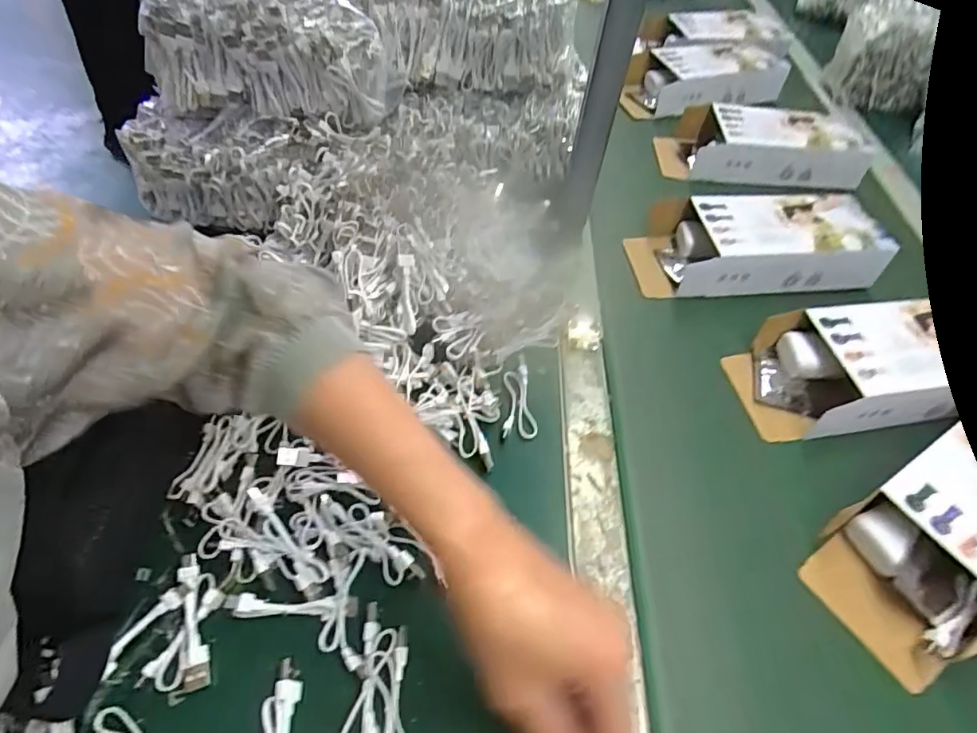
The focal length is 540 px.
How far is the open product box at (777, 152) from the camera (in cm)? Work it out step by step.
Endpoints: (653, 138), (874, 155)
Actual span ≈ 29.3 cm
Span in the image = √((874 - 653)² + (155 - 138)²) = 222 px
Distance = focal length · actual span / span in the image = 540 · 29.3 / 222 = 71.3 cm
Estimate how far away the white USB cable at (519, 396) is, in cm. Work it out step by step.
Endpoints: (522, 353), (520, 438)
Actual span ≈ 7.1 cm
Span in the image = √((522 - 520)² + (438 - 353)²) = 85 px
Distance = focal length · actual span / span in the image = 540 · 7.1 / 85 = 45.1 cm
